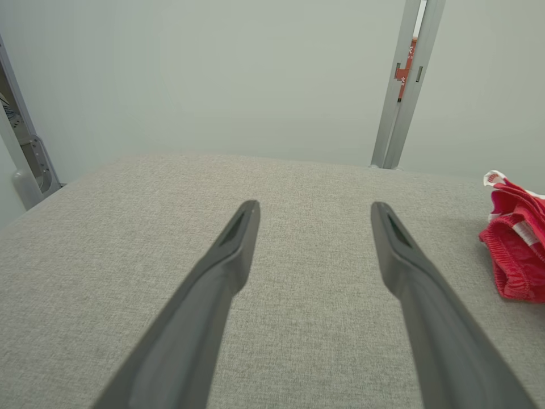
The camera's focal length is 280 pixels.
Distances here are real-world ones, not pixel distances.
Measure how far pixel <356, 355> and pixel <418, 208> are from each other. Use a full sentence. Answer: A string stretched from pixel <356, 355> to pixel <418, 208> would measure 8.3 inches.
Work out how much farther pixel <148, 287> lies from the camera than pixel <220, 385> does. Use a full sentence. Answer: From the viewpoint, pixel <148, 287> is farther than pixel <220, 385> by approximately 2.4 inches.
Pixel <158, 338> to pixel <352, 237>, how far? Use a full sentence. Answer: Pixel <158, 338> and pixel <352, 237> are 9.8 inches apart.
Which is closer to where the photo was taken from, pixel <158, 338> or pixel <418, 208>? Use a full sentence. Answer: In the comparison between pixel <158, 338> and pixel <418, 208>, the closer to the camera is pixel <158, 338>.
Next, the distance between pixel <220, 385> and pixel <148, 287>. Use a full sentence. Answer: Taking depth into account, pixel <220, 385> and pixel <148, 287> are 4.1 inches apart.
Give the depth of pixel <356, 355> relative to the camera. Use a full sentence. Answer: The estimated depth of pixel <356, 355> from the camera is 7.5 inches.
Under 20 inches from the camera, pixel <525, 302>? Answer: Yes
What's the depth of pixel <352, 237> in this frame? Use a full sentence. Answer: From where the picture was taken, pixel <352, 237> is about 11.2 inches away.
